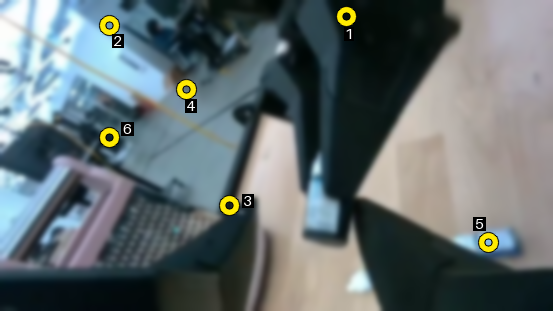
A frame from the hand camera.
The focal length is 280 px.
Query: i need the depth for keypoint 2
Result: 4530 millimetres.
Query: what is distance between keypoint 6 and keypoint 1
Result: 5096 millimetres.
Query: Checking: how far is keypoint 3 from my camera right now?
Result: 501 millimetres.
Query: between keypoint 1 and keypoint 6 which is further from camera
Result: Keypoint 6.
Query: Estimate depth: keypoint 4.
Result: 5308 millimetres.
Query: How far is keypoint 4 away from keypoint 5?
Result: 5628 millimetres.
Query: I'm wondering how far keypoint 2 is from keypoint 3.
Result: 5344 millimetres.
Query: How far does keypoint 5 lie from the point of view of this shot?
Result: 195 millimetres.
